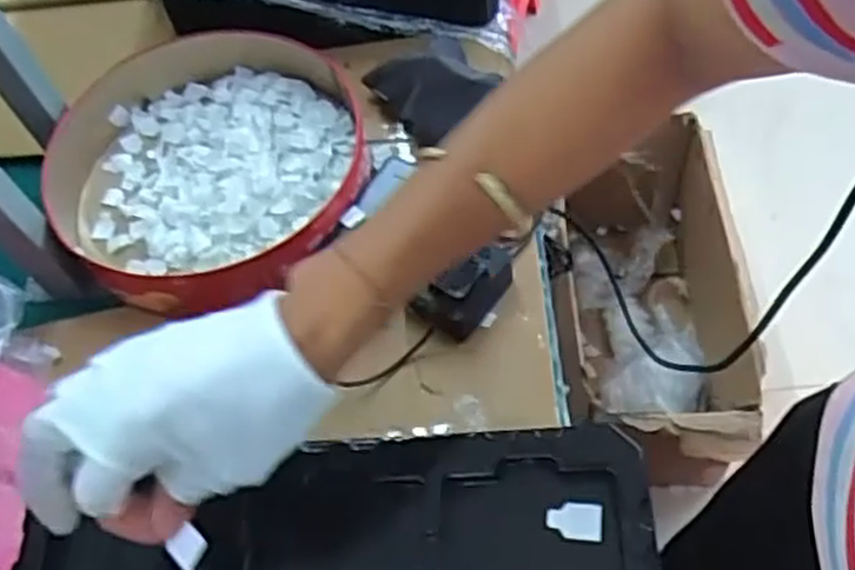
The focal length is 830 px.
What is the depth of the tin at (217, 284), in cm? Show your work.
Edges: (41, 172), (368, 172)
True size ≈ 30.7 cm
Apparent size = 368 - 41 = 327 px
Depth = focal length · true size / apparent size = 830 · 30.7 / 327 = 77.9 cm
